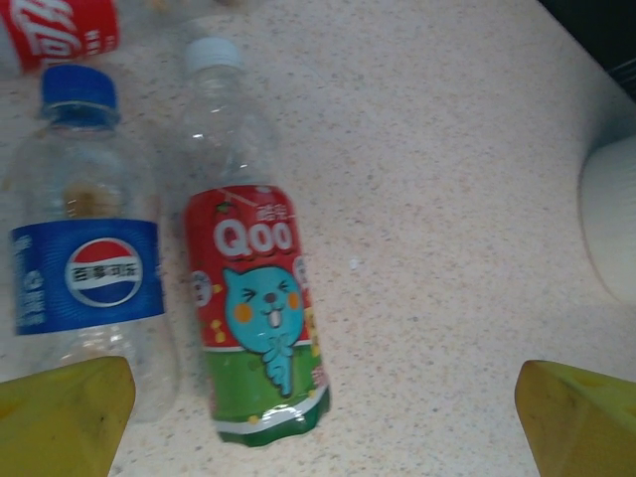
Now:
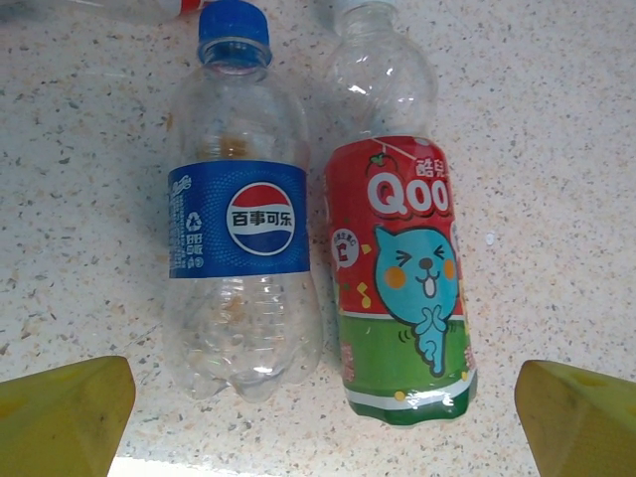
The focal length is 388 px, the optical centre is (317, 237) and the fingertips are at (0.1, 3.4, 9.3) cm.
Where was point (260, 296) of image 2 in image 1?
[111, 343]
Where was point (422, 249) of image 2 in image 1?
[266, 285]
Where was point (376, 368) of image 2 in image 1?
[235, 396]
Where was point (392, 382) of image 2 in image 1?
[248, 407]
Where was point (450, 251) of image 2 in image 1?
[294, 284]
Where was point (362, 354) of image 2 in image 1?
[222, 385]
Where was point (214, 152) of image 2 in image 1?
[54, 212]
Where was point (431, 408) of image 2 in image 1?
[283, 427]
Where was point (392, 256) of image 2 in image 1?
[239, 294]
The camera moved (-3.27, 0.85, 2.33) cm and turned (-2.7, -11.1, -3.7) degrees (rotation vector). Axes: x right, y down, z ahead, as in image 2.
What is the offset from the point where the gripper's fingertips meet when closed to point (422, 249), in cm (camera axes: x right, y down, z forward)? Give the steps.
In image 1: (266, 285)
Lens distortion: small
Without the rotation = (266, 285) rotated by (2.7, 11.1, 3.7) degrees = (339, 265)
Shift in x = 339 − 422 = -83 px
Pixels from centre = 339 − 317 = 22 px
Depth = (focal length × move right − pixels from centre × move ahead) ÷ shift = (388 × (-3.27) − 22 × 2.33) ÷ (-83) = (-1268.76 − 51.26) ÷ (-83) = -1320.02 ÷ (-83) = 15.9 cm
Right of the camera = (x − centre x) × depth ÷ focal length = (422 − 317) × 15.9 ÷ 388 = 4.3 cm
Down from the camera = (y − centre y) × depth ÷ focal length = (249 − 237) × 15.9 ÷ 388 = 0.5 cm
From the fingertips = (right, down, depth) − fingertips = (4.3, 0.5, 15.9) − (0.1, 3.4, 9.3) = (4.2, -2.9, 6.6) cm
Between the fingers? no
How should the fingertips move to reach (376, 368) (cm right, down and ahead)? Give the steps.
In image 1: (235, 396)
Lens distortion: small
Without the rotation = (235, 396) rotated by (2.7, 11.1, 3.7) degrees = (303, 369)
Shift in x = 303 − 376 = -73 px
Pixels from centre = 303 − 317 = -14 px
Depth = (focal length × move right − pixels from centre × move ahead) ÷ shift = (388 × (-3.27) − (-14) × 2.33) ÷ (-73) = (-1268.76 − (-32.62)) ÷ (-73) = -1236.14 ÷ (-73) = 16.9 cm
Right of the camera = (x − centre x) × depth ÷ focal length = (376 − 317) × 16.9 ÷ 388 = 2.6 cm
Down from the camera = (y − centre y) × depth ÷ focal length = (368 − 237) × 16.9 ÷ 388 = 5.7 cm
From the fingertips = (right, down, depth) − fingertips = (2.6, 5.7, 16.9) − (0.1, 3.4, 9.3) = (2.5, 2.3, 7.6) cm
Between the fingers? no
